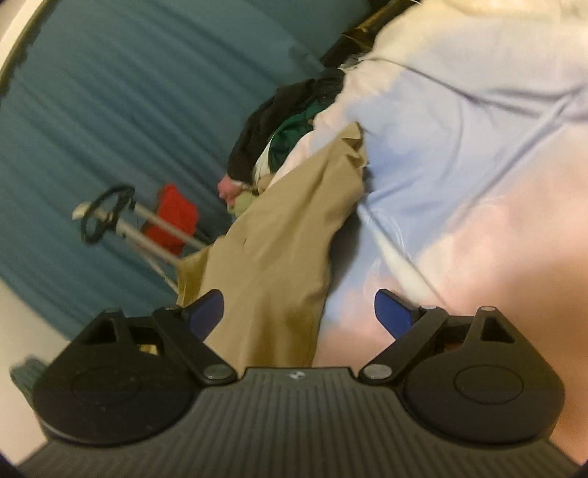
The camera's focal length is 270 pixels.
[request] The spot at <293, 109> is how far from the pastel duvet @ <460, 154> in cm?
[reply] 87.0
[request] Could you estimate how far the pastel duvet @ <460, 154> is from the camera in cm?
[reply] 16.4
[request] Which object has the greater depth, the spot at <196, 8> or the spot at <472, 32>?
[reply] spot at <196, 8>
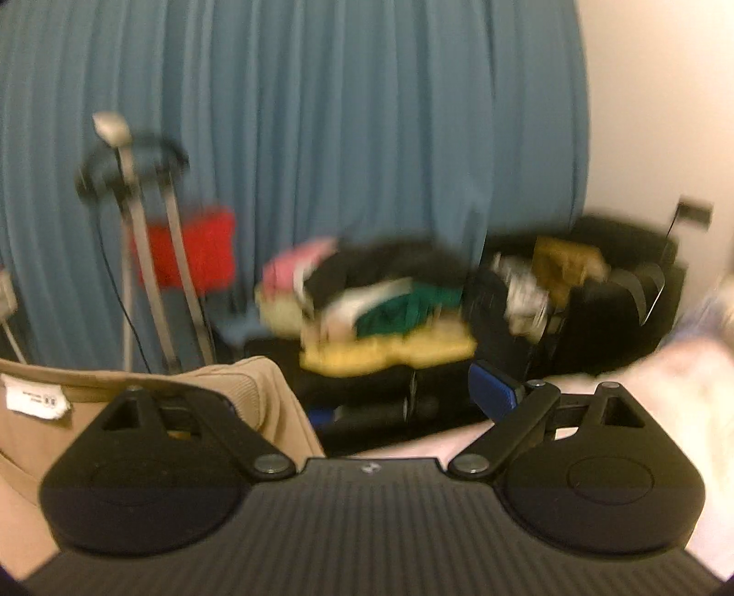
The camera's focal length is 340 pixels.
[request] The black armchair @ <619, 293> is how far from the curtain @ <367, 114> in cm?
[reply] 99.0
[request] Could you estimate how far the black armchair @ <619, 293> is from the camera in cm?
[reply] 74.5
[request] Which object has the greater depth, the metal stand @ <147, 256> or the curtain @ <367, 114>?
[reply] curtain
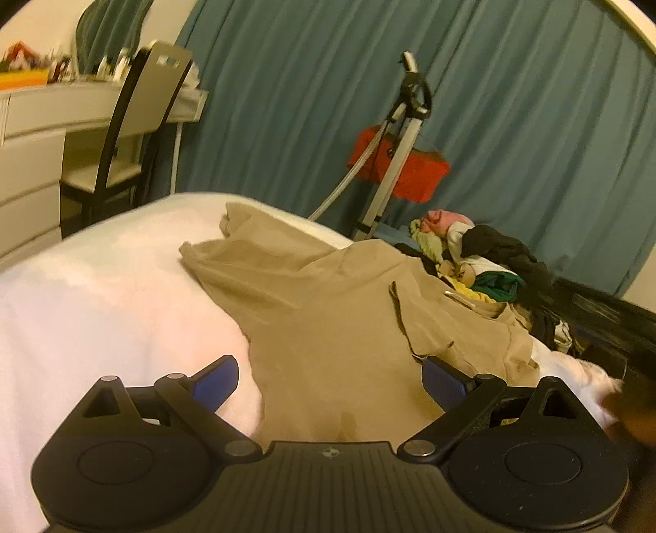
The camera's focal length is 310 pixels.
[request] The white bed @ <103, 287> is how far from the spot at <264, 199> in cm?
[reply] 144.9
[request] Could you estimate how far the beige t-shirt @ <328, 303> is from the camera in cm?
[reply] 33.1
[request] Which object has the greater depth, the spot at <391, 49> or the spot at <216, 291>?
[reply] spot at <391, 49>
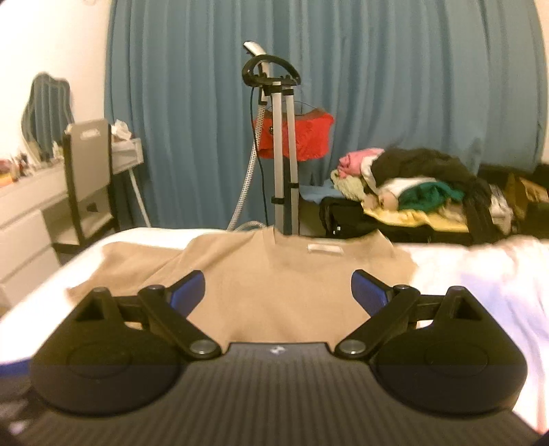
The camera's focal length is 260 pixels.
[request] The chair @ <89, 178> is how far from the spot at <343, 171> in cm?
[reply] 125.3
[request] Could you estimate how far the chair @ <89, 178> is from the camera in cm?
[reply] 102.2
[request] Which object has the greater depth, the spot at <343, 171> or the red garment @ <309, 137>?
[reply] spot at <343, 171>
